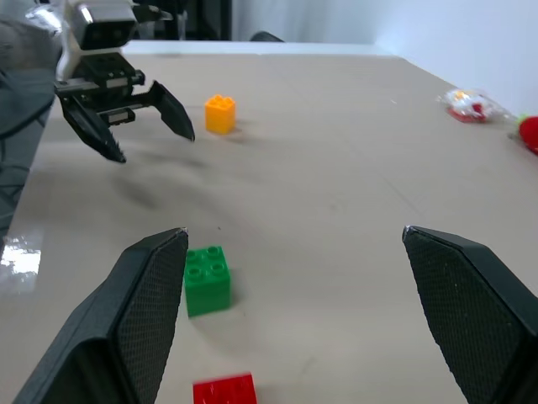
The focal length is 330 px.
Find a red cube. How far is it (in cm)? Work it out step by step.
Pixel: (224, 390)
Endpoints: (192, 388), (254, 388)
Span in pixels = 254 - 192 = 62 px
True span ≈ 3.0 cm
Depth = focal length · true span / span in pixels = 330 · 3.0 / 62 = 16.0 cm
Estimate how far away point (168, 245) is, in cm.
8.5
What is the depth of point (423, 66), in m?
0.804
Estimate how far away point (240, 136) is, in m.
0.443
